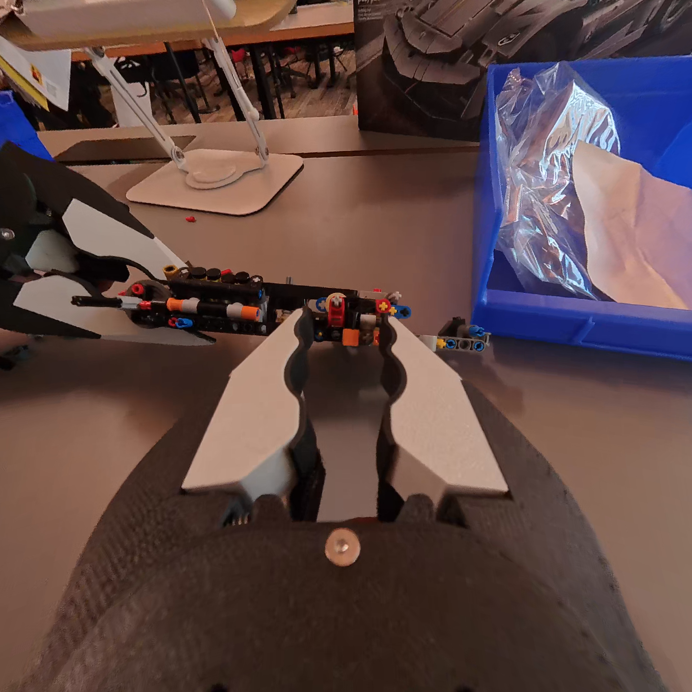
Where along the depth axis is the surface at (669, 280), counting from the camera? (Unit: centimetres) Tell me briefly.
About 22.3 centimetres from the camera.
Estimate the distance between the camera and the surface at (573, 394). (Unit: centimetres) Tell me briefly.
Estimated at 19.4 centimetres.
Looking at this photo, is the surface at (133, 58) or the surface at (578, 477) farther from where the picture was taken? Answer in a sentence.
The surface at (133, 58) is the more distant one.
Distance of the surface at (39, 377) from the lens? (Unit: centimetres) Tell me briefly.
Close to 24.0 centimetres.
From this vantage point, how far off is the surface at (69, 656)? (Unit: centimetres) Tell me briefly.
Maybe 4.1 centimetres.
